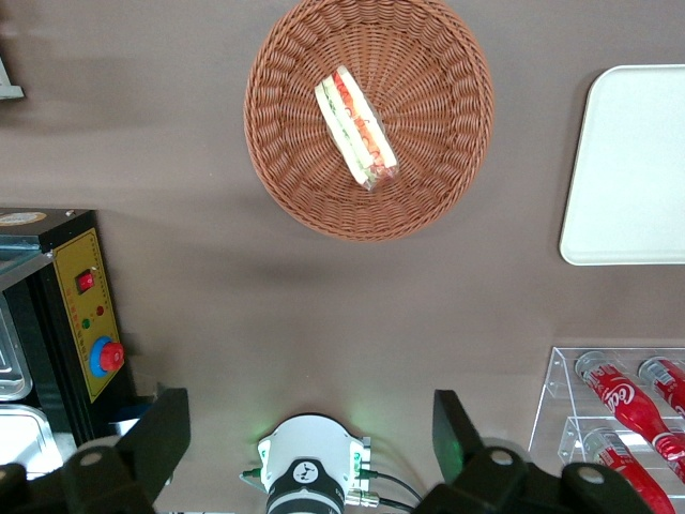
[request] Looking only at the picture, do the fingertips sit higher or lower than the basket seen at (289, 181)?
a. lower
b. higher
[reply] a. lower
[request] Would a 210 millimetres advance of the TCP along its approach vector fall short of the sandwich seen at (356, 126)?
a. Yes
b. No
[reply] a. Yes
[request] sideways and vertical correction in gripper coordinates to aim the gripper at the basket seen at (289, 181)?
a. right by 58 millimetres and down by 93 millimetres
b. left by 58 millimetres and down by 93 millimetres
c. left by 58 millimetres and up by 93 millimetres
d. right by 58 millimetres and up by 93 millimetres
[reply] c. left by 58 millimetres and up by 93 millimetres
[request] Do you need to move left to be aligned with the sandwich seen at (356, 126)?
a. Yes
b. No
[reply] b. No
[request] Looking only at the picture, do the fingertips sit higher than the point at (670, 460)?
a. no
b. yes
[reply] b. yes
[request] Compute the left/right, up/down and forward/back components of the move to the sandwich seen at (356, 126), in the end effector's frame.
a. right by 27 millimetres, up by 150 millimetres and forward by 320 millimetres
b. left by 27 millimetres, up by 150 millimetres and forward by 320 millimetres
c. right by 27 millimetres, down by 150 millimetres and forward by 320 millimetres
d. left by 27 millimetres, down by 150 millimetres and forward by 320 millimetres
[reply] a. right by 27 millimetres, up by 150 millimetres and forward by 320 millimetres
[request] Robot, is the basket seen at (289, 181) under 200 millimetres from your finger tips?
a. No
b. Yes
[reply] a. No
